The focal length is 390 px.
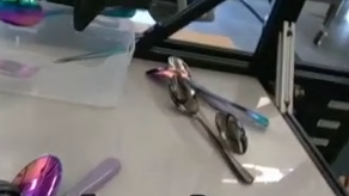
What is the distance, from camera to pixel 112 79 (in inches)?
19.89

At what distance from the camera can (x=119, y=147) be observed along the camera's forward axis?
1.491 ft

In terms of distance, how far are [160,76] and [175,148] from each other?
0.589 feet

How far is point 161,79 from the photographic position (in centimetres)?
63.9

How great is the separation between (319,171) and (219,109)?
158 millimetres

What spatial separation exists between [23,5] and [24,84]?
10.3 cm

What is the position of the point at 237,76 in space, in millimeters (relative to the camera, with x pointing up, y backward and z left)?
(35, -733, -108)

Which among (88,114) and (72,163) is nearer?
(72,163)

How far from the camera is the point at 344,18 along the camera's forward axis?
4577mm

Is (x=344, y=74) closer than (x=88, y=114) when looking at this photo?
No

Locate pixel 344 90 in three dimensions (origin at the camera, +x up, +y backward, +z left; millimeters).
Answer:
(11, -823, -324)

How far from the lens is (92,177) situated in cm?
39.4

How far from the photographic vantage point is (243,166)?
0.495 m

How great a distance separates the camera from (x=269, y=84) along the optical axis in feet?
2.406

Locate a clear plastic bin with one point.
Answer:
(62,76)

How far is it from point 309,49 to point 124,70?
10.832 ft

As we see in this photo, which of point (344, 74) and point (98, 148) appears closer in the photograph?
point (98, 148)

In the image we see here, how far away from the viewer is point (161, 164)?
450 millimetres
